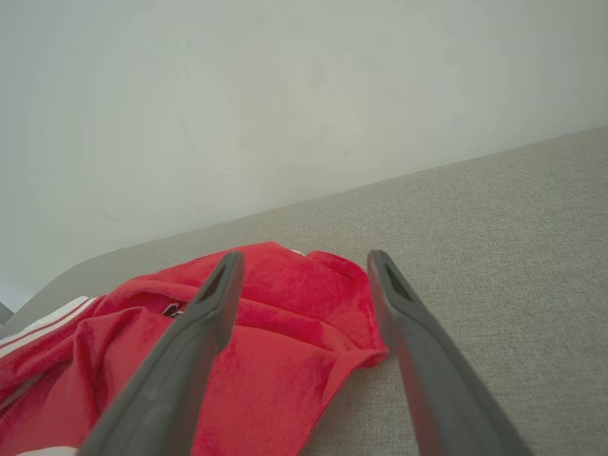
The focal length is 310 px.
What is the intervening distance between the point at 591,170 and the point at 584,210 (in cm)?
6.7

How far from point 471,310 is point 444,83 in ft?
1.209

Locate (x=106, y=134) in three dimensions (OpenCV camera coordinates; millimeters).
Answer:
(-371, -176, 592)

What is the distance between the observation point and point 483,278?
20.3cm

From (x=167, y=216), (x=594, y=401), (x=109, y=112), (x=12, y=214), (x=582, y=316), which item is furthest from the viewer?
(x=12, y=214)

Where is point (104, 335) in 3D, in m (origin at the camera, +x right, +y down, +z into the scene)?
(-0.146, 0.079, 0.230)

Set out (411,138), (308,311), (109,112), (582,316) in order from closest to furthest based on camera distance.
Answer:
(582,316)
(308,311)
(411,138)
(109,112)

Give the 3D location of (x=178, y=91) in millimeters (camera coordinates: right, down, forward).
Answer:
(-207, -226, 517)

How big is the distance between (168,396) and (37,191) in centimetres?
87.7

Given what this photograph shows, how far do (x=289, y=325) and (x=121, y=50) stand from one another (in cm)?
53.9

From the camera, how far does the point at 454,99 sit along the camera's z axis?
0.441m

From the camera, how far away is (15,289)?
3.163 feet

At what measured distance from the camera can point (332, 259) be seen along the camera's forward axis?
235 millimetres

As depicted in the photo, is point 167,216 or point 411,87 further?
point 167,216

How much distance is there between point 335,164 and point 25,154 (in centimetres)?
65.9

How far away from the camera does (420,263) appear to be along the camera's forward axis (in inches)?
9.21

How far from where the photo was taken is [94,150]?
618 mm

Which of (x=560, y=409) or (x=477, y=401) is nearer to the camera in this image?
(x=477, y=401)

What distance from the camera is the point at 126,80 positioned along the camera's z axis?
0.525 m

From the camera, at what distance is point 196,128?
0.548 m

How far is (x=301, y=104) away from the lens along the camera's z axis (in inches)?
19.28

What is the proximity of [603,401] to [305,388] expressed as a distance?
0.456 ft

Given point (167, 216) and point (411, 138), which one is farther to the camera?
point (167, 216)
